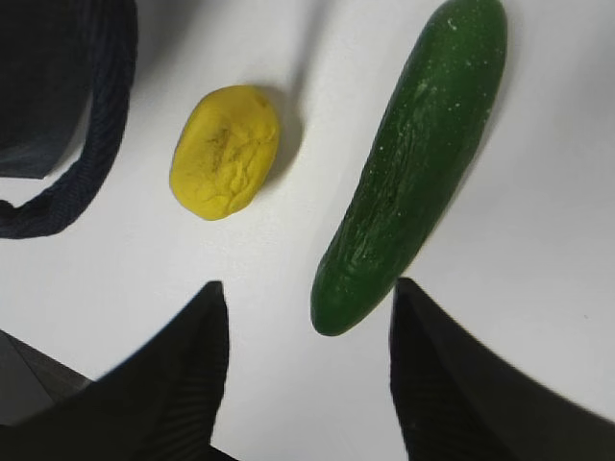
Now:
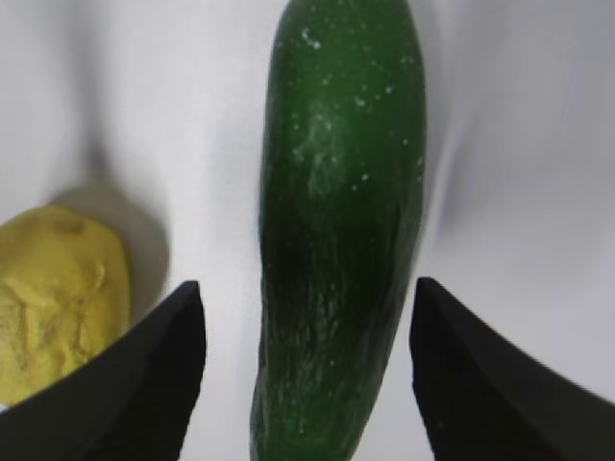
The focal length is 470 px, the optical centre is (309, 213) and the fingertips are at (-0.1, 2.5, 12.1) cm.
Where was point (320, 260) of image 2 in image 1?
[415, 147]
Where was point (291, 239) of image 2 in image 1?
[403, 131]
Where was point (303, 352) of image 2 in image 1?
[384, 202]
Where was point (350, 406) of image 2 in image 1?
[397, 252]
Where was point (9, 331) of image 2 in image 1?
[216, 144]
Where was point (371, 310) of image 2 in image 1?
[434, 187]
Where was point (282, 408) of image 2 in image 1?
[356, 239]
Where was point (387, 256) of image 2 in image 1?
[453, 157]
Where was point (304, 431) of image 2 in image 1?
[365, 257]
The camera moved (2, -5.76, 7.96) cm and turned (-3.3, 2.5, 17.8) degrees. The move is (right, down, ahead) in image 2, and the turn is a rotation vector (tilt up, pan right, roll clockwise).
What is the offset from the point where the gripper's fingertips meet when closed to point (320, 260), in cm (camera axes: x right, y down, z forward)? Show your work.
Match in image 1: (415, 147)
Lens distortion: small
With the camera's turn undone = (415, 147) rotated by (3.3, -2.5, -17.8) degrees = (366, 94)
Disparity in y = 94 - 260 = -166 px
Pixels from centre = 94 - 213 = -119 px
Depth = (focal length · move down - pixels from centre · move ahead) / disparity = (470 · (-5.76) - (-119) · 7.96) / (-166) = (-2707.2 - (-947.24)) / (-166) = -1759.96 / (-166) = 10.6 cm
Right of the camera = (x - centre x) · depth / focal length = (320 - 309) · 10.6 / 470 = 0.2 cm
Down from the camera = (y - centre y) · depth / focal length = (260 - 213) · 10.6 / 470 = 1.1 cm
From the fingertips = (right, down, depth) - fingertips = (0.2, 1.1, 10.6) - (-0.1, 2.5, 12.1) = (0.3, -1.4, -1.5) cm
If I closed now, would that point be between the fingertips? no
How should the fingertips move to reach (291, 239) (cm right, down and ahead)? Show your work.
Match in image 1: (403, 131)
Lens distortion: small
With the camera's turn undone = (403, 131) rotated by (3.3, -2.5, -17.8) degrees = (349, 82)
Disparity in y = 82 - 239 = -157 px
Pixels from centre = 82 - 213 = -131 px
Depth = (focal length · move down - pixels from centre · move ahead) / disparity = (470 · (-5.76) - (-131) · 7.96) / (-157) = (-2707.2 - (-1042.76)) / (-157) = -1664.44 / (-157) = 10.6 cm
Right of the camera = (x - centre x) · depth / focal length = (291 - 309) · 10.6 / 470 = -0.4 cm
Down from the camera = (y - centre y) · depth / focal length = (239 - 213) · 10.6 / 470 = 0.6 cm
From the fingertips = (right, down, depth) - fingertips = (-0.4, 0.6, 10.6) - (-0.1, 2.5, 12.1) = (-0.3, -1.9, -1.5) cm
If I closed now, would that point be between the fingertips? no
